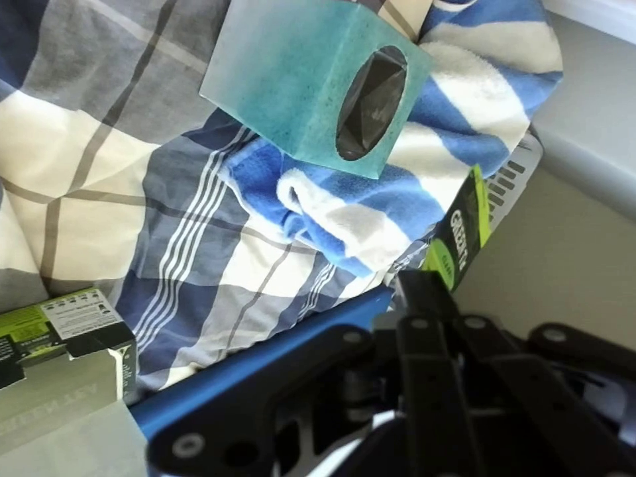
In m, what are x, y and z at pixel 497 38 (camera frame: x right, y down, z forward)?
(0.215, -0.239, 0.575)

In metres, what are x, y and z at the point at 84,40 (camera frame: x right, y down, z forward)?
(-0.160, -0.136, 0.340)

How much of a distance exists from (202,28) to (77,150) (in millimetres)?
137

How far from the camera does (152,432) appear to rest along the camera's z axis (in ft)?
2.185

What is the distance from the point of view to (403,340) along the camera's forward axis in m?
0.118

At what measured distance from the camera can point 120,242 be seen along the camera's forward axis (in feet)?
1.539

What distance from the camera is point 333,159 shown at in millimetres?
376

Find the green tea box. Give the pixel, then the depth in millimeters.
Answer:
(25, 381), 381 millimeters

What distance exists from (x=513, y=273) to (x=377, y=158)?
1.198 meters

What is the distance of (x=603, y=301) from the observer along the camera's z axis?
4.367 ft

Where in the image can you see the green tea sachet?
[461,228]

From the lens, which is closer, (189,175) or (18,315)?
(18,315)

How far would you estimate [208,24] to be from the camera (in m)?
0.390

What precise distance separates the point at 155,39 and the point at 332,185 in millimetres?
210

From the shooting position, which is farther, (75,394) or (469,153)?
(469,153)

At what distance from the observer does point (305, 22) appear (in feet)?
1.116

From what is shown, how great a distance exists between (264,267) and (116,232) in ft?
0.797

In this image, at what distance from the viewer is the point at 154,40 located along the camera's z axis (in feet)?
1.211
